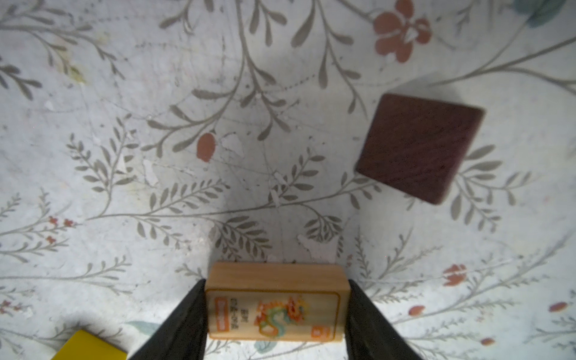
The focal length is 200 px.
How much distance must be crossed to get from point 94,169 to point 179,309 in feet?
0.207

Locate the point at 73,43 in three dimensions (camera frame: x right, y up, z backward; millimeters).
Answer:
(-75, 45, -65)

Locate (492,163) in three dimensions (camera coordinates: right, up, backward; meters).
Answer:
(0.083, 0.006, -0.086)

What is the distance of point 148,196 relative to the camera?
0.083 meters

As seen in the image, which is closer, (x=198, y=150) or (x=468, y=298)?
(x=198, y=150)

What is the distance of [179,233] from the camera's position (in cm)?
8.9

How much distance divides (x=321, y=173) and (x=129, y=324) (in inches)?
4.89

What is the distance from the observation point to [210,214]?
0.286 ft

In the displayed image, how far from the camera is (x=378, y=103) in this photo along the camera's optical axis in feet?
0.253

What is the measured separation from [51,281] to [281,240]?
0.115 meters

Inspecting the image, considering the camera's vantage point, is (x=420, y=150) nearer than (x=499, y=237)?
Yes

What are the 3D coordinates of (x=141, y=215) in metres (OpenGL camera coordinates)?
(-0.064, -0.014, -0.086)

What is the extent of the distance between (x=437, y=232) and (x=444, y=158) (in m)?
0.045

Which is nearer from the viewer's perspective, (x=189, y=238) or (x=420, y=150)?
(x=420, y=150)

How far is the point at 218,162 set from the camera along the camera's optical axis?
81 mm

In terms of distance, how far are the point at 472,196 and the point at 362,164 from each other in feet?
0.167

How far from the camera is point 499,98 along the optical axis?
7.9 centimetres

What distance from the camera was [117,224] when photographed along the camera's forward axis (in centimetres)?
8.7

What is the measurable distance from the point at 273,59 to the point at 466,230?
10.8 cm

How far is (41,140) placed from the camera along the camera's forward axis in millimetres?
74

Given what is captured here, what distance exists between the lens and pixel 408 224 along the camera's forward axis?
0.306 feet
